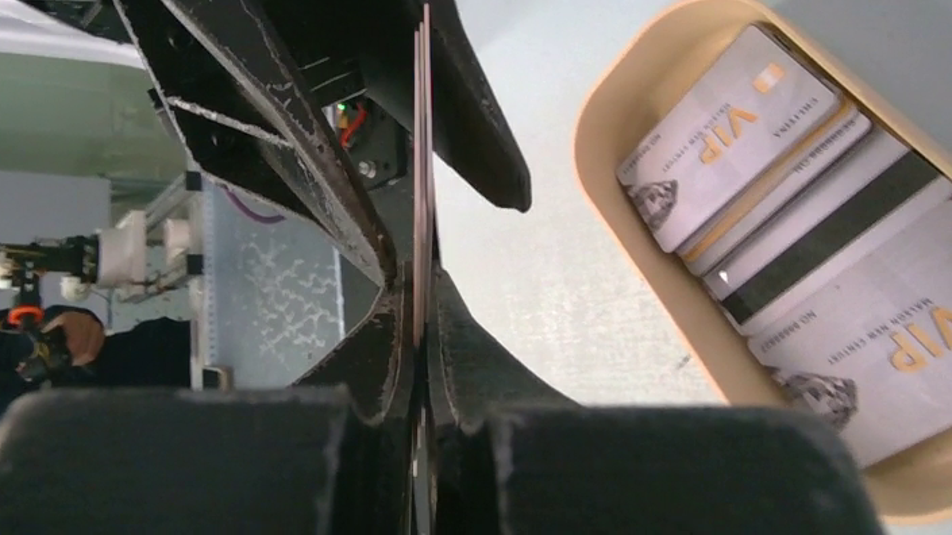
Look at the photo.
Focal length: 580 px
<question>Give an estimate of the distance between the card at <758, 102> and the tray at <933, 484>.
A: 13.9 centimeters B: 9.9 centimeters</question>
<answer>A</answer>
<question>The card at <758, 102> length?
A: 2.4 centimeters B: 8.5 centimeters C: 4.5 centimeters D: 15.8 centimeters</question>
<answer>B</answer>
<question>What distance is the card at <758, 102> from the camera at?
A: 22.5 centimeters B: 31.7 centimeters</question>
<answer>A</answer>
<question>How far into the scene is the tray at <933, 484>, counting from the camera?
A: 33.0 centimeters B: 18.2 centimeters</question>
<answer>B</answer>
